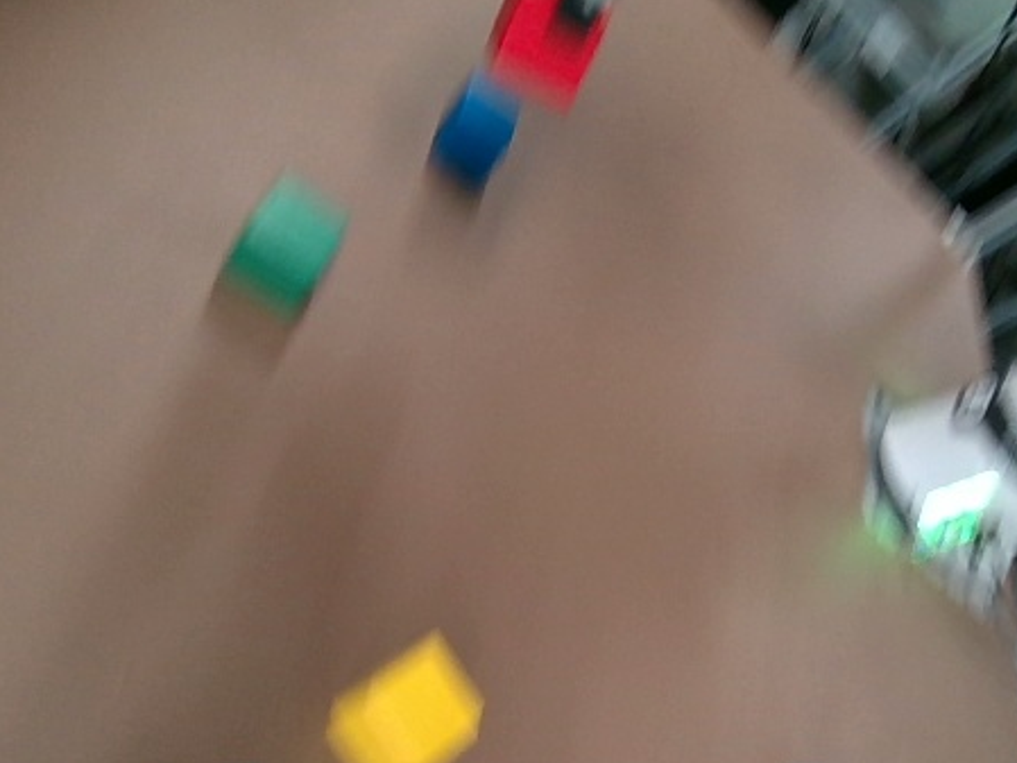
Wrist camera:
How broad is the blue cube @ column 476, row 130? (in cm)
Around 5 cm

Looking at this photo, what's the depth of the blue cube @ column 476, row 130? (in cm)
Around 69 cm

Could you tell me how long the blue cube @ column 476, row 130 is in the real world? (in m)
Around 0.08 m

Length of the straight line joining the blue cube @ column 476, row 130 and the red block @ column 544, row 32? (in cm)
Around 14 cm

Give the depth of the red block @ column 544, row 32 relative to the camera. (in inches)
Around 22 in

